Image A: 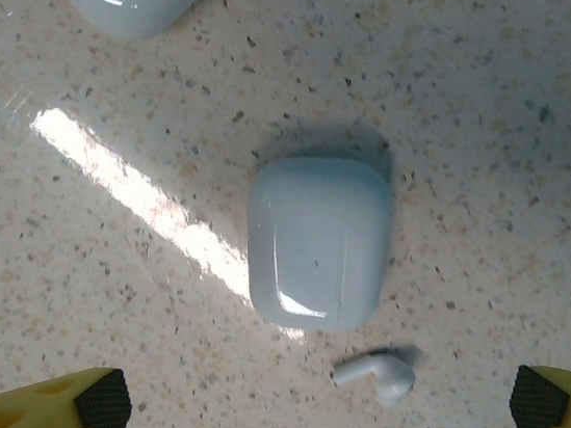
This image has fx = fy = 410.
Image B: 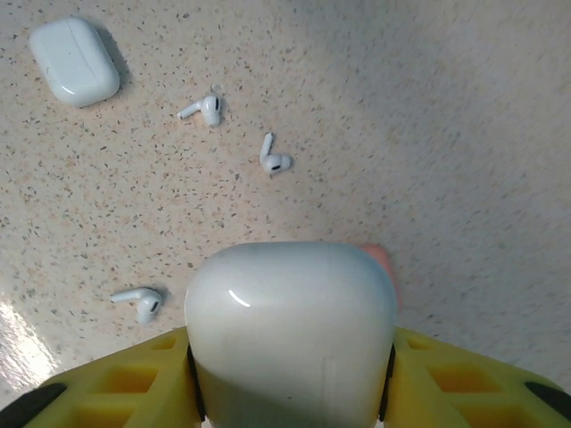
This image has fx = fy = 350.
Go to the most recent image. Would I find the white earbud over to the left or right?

left

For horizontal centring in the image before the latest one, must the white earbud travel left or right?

left

